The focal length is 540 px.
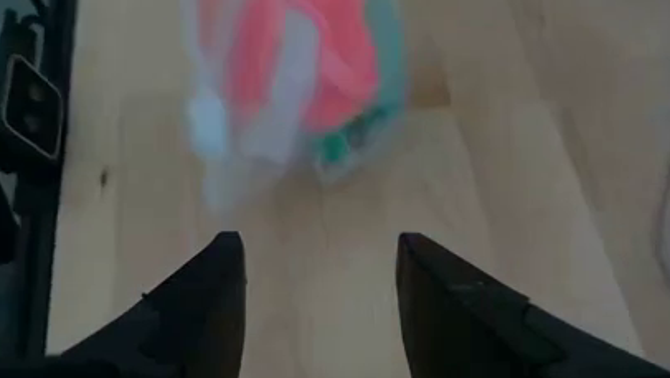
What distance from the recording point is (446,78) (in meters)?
0.278

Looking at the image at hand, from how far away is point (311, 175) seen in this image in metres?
0.261

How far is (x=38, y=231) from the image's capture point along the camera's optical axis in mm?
255

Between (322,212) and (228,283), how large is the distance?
173 millimetres

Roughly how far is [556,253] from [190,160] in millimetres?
173

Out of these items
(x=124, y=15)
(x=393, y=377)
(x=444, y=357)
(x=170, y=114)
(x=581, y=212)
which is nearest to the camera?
(x=444, y=357)

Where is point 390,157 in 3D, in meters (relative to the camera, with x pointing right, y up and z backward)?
(0.025, 0.015, -0.263)

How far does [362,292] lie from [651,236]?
0.122 metres

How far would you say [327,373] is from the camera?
0.225 meters

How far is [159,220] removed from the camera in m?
0.255

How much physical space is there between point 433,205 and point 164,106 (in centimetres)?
14.9

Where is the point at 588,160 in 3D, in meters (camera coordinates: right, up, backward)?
(0.113, 0.013, -0.257)

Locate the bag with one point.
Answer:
(292, 43)

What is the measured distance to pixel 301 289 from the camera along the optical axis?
0.239m

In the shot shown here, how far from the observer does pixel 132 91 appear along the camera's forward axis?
11.31 inches

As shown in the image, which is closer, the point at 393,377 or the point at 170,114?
the point at 393,377

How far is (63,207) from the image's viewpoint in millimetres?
261

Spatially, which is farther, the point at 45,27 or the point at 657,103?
the point at 45,27
